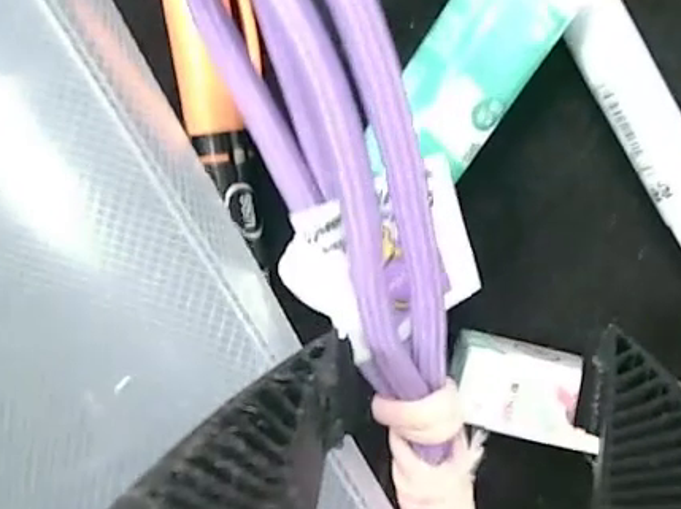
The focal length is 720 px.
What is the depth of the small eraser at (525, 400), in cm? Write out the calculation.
Actual size ≈ 2.0 cm
Opposite edges: (517, 438), (539, 346)
Size in pixels = sqrt((539 - 517)^2 + (438 - 346)^2) = 95 px
Depth = focal length * actual size / size in pixels = 720 * 2.0 / 95 = 15.2 cm
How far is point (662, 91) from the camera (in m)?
0.14
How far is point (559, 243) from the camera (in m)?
0.16
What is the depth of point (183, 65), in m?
0.14
